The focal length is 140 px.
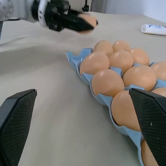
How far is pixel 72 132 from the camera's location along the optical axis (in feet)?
0.520

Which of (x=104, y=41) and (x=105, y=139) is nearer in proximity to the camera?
(x=105, y=139)

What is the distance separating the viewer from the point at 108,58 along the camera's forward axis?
0.233 metres

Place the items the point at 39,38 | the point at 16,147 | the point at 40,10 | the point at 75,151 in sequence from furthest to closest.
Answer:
the point at 39,38 > the point at 40,10 > the point at 75,151 > the point at 16,147

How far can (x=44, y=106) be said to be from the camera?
0.602ft

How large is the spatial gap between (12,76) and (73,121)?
0.137 m

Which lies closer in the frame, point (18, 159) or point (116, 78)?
point (18, 159)

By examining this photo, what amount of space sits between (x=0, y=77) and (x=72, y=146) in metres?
0.166

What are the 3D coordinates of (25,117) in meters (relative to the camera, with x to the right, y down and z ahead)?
(-0.034, 0.020, 0.078)

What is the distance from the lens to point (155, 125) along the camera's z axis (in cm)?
7.3

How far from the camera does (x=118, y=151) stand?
0.479 feet

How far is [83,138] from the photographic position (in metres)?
0.154

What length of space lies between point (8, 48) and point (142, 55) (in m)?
0.281

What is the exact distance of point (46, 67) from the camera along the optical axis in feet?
0.856

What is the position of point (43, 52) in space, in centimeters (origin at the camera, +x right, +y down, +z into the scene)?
(-8.8, -6.8, 30.4)

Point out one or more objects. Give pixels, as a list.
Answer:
- carton [84, 54]

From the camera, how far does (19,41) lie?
1.117 feet

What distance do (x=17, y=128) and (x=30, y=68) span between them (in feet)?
0.662
